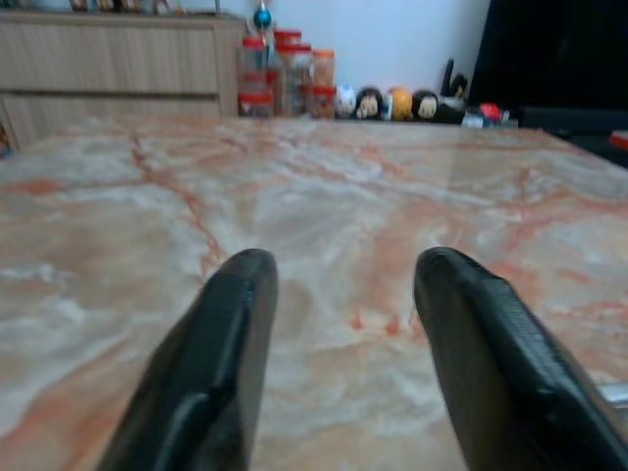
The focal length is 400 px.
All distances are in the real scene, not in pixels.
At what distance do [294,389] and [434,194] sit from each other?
1.088ft

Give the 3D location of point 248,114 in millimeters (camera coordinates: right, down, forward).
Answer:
(-226, -392, 1279)

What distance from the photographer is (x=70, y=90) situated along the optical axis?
1.012 meters

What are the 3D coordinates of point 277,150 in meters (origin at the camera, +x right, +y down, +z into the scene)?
(-0.064, -0.131, 0.610)

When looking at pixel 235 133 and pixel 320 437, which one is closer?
pixel 320 437

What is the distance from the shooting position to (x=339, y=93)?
1.523m

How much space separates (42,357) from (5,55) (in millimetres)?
1069

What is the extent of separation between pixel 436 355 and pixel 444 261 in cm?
2.2

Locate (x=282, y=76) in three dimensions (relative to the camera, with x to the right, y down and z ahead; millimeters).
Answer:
(-123, -535, 1325)

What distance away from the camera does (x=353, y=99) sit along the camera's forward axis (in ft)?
5.036

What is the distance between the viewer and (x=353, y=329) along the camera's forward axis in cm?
26.5

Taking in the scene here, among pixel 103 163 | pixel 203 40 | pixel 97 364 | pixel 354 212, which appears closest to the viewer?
pixel 97 364

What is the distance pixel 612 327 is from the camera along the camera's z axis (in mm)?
281

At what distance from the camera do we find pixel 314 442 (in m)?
0.194

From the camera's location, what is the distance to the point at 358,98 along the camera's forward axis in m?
1.552

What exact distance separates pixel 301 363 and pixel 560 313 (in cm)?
19.6

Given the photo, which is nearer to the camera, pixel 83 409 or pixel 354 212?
pixel 83 409

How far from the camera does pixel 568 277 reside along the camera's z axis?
33.4cm

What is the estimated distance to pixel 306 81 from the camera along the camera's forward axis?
136.9cm

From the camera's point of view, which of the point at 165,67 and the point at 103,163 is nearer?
the point at 103,163

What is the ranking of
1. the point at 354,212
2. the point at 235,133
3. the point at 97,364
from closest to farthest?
the point at 97,364 → the point at 354,212 → the point at 235,133

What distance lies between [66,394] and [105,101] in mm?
1019

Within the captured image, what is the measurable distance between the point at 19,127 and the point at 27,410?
1134 millimetres
